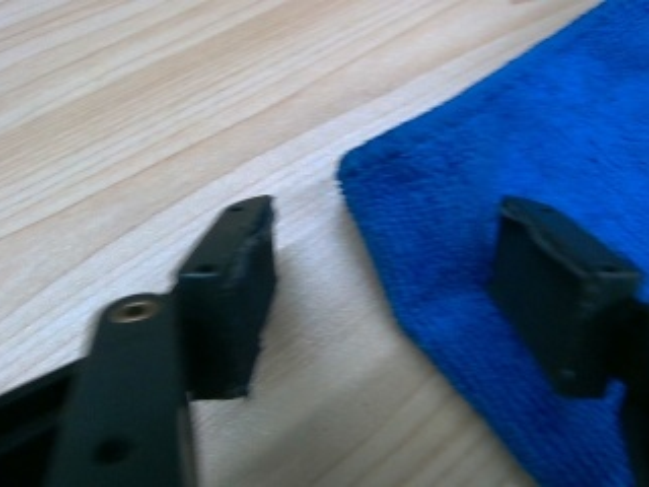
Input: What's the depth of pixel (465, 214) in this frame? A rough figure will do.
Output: Roughly 10 centimetres.
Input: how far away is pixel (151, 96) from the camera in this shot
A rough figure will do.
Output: The camera is 13 centimetres from pixel (151, 96).
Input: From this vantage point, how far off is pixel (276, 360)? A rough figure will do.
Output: It's 10 centimetres away.
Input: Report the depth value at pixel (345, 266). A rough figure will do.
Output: Around 11 centimetres.
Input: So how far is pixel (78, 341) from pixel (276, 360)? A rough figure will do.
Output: About 5 centimetres.
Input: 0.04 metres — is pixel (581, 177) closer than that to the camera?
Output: no
